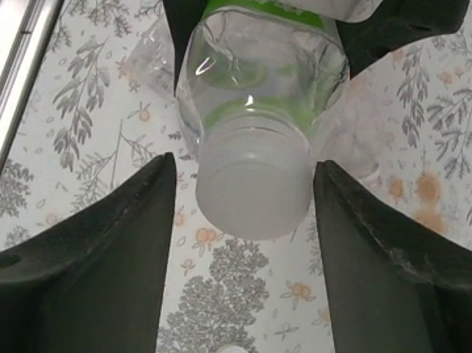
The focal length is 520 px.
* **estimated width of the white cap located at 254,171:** 3 centimetres
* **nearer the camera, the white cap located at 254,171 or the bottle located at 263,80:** The white cap
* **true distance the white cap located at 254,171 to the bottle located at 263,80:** 4 centimetres
